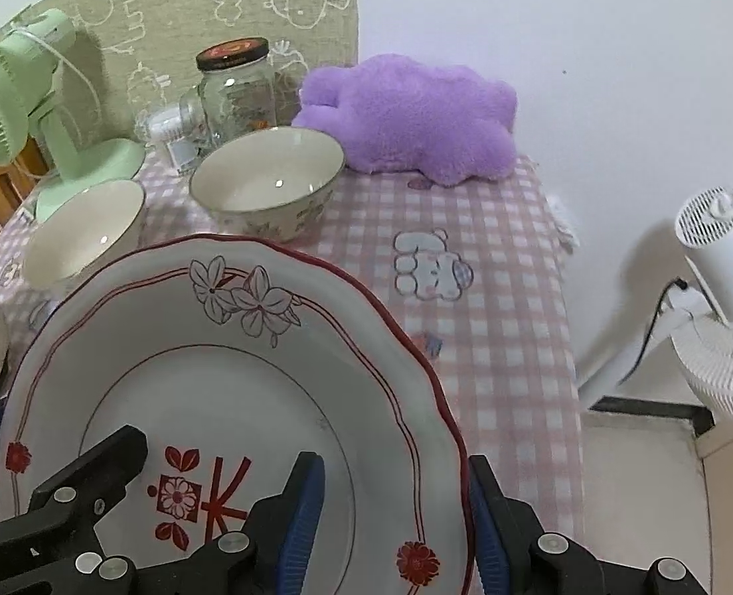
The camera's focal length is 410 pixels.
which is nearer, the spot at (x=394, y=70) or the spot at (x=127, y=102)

Comparing the spot at (x=394, y=70) and the spot at (x=127, y=102), the smaller distance from the camera belongs to the spot at (x=394, y=70).

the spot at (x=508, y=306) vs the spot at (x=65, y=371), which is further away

When the spot at (x=508, y=306) and the spot at (x=65, y=371) are compared by camera distance, the farther is the spot at (x=508, y=306).

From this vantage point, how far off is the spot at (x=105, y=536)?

From the viewpoint of this photo, the spot at (x=105, y=536) is 107 mm away.

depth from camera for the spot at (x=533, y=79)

By my estimate, the spot at (x=533, y=79) is 390 mm from the camera.

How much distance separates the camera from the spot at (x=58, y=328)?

From the lens, the spot at (x=58, y=328) is about 126 mm away.

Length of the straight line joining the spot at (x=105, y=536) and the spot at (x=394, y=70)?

The spot at (x=105, y=536) and the spot at (x=394, y=70) sit about 417 mm from each other.

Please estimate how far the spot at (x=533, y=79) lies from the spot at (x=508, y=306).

Measured in 3D, the distance from the spot at (x=533, y=79) to the spot at (x=508, y=306) is 284 mm.

